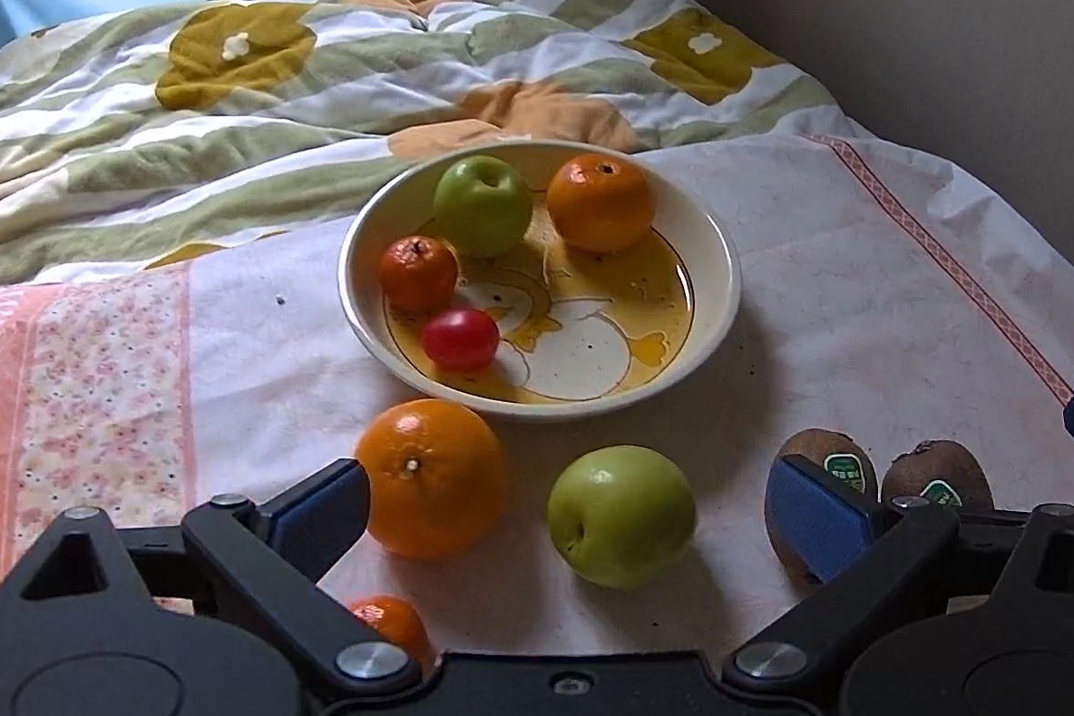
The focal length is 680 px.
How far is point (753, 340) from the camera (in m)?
0.343
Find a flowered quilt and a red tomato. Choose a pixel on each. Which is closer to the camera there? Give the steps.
Flowered quilt: pixel (106, 147), depth ≈ 73.9 cm
Red tomato: pixel (458, 339), depth ≈ 29.7 cm
Compare the depths: 29.7 < 73.9
Closer to the camera: red tomato
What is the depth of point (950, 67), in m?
0.845
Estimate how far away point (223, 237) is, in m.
0.639
